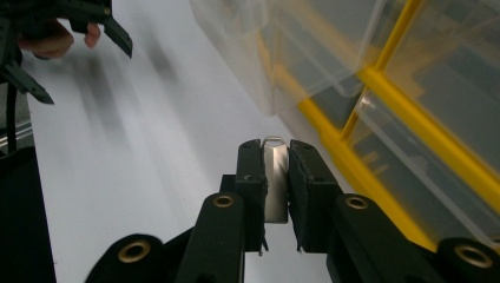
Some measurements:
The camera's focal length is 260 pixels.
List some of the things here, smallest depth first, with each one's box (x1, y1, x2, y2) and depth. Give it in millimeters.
clear plastic bin: [386, 0, 500, 176], 136 mm
yellow storage rack: [298, 0, 500, 250], 141 mm
clear plastic bin: [349, 93, 500, 249], 180 mm

